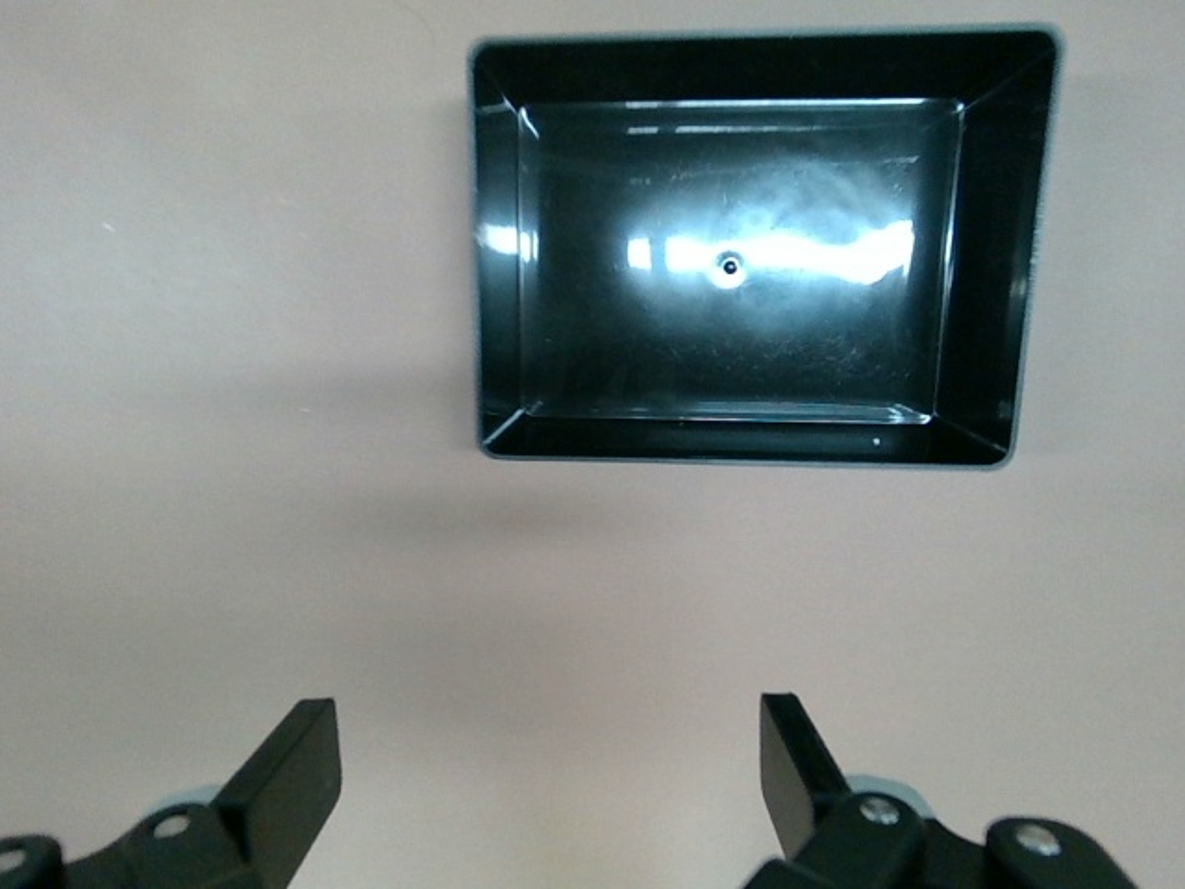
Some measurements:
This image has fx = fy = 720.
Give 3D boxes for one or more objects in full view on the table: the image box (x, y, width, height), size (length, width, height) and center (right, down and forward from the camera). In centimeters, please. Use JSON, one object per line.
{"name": "black plastic tray", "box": [470, 28, 587, 437], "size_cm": [33.5, 25.7, 7.2], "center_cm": [9.4, -11.8, 46.8]}

